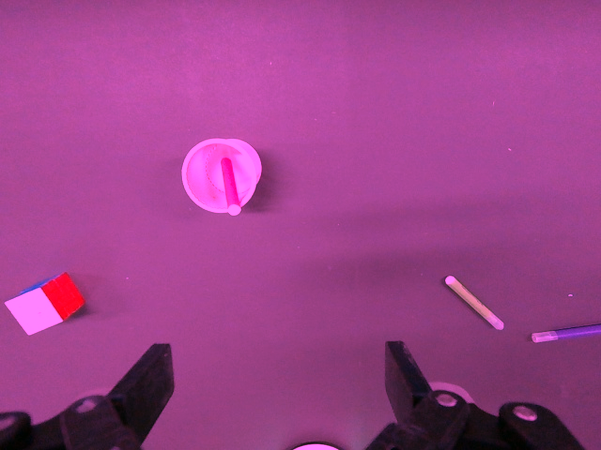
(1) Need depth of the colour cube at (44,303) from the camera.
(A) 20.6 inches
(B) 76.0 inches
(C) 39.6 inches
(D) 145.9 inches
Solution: A
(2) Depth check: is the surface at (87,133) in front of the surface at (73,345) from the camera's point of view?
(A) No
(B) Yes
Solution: B
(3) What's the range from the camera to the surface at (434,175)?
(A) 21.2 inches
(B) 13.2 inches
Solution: A
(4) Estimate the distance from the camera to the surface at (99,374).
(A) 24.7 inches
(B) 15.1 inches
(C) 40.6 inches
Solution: A
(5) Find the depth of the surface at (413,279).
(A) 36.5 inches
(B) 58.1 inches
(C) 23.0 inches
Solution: C
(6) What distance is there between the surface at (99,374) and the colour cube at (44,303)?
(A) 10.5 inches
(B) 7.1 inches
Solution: B
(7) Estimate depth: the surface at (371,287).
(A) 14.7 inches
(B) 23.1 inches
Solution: B
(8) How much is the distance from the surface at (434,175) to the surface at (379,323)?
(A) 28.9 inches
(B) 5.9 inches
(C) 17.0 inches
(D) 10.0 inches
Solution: D
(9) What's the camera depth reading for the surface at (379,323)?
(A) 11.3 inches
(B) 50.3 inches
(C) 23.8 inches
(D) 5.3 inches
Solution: C
